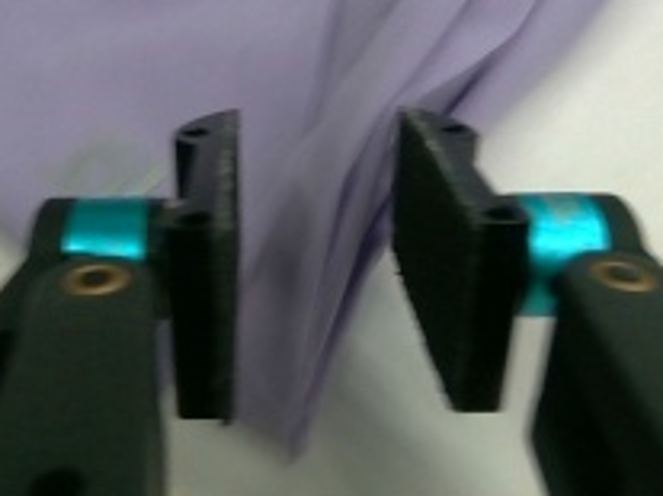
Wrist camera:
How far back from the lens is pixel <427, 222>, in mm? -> roughly 90 mm
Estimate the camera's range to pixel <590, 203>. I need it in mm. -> roughly 86 mm
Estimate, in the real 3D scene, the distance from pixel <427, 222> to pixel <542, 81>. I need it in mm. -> roughly 66 mm
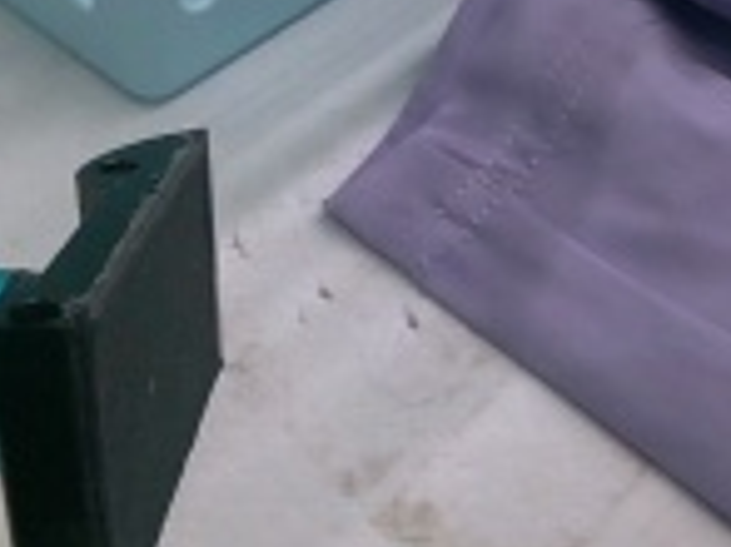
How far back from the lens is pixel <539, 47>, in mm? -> roughly 177 mm
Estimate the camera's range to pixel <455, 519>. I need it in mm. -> roughly 146 mm
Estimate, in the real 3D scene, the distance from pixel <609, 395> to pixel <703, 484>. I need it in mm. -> roughly 18 mm
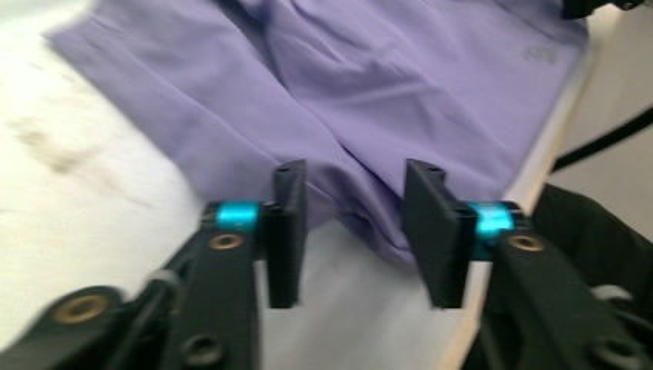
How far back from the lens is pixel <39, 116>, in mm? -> roughly 128 mm
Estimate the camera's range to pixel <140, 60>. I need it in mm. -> roughly 139 mm
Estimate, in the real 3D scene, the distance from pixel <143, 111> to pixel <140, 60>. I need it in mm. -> roughly 24 mm
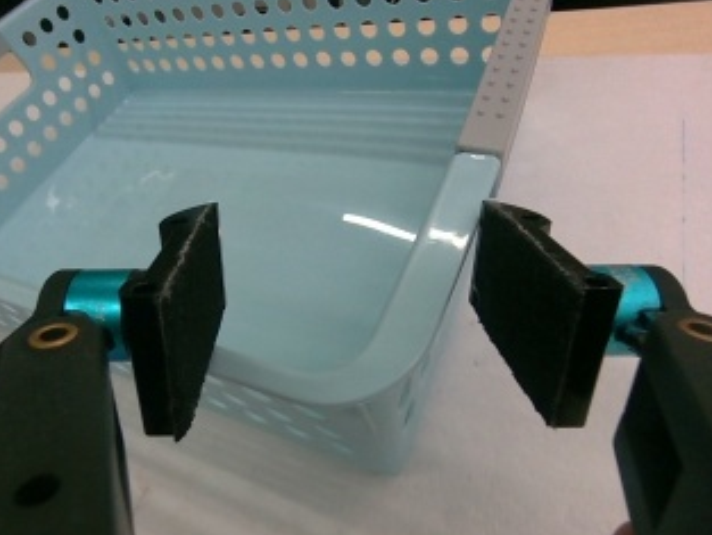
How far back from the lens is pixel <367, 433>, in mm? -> roughly 113 mm
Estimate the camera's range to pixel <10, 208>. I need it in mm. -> roughly 276 mm
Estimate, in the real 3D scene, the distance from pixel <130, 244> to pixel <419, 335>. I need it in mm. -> roughly 201 mm
